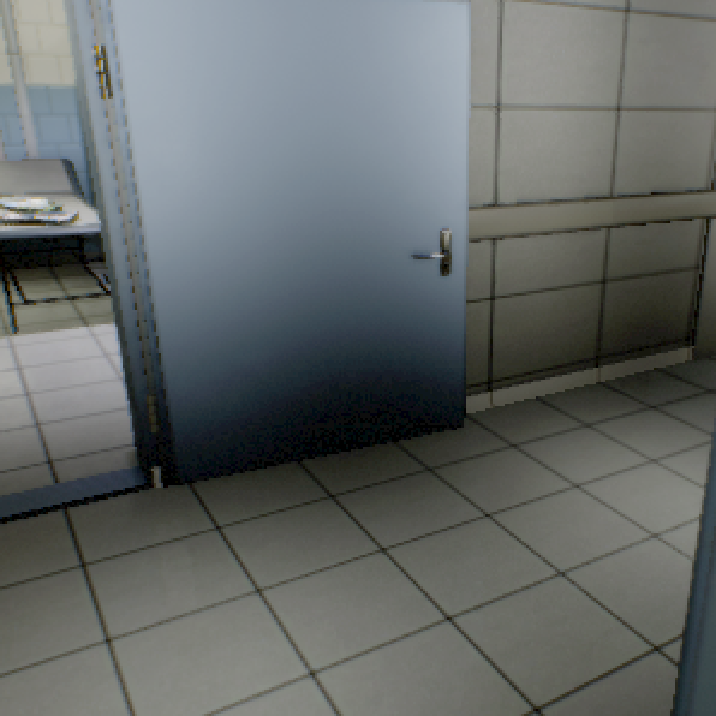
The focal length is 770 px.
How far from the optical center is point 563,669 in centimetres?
233

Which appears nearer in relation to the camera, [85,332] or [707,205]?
[707,205]

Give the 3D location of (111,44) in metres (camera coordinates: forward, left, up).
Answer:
(3.06, 0.86, 1.13)

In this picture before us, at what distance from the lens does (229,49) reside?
313 centimetres

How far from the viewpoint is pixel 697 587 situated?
0.79 meters

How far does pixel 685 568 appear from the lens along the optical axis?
277cm

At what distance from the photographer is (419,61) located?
11.1 feet

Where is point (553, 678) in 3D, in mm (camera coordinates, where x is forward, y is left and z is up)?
(2295, -619, -1009)

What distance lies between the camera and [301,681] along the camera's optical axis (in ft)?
7.86

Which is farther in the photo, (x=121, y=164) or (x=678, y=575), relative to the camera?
(x=121, y=164)

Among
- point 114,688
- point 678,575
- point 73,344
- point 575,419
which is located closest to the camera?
point 114,688

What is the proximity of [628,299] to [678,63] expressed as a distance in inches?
54.1

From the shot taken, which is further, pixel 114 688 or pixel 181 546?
pixel 181 546

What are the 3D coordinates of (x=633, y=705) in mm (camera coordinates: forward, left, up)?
(2160, -830, -1049)

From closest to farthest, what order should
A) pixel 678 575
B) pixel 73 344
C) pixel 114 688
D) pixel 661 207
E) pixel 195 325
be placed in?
pixel 114 688 → pixel 678 575 → pixel 195 325 → pixel 661 207 → pixel 73 344

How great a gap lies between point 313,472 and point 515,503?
0.98 metres

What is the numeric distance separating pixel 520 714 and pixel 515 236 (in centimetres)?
255

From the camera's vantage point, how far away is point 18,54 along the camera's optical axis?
24.3 feet

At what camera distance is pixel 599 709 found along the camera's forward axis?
2.16 meters

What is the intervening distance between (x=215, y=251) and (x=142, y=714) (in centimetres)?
179

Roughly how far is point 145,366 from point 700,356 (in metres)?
3.59

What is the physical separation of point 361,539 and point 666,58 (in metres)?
3.16

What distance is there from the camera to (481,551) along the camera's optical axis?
2.99 metres
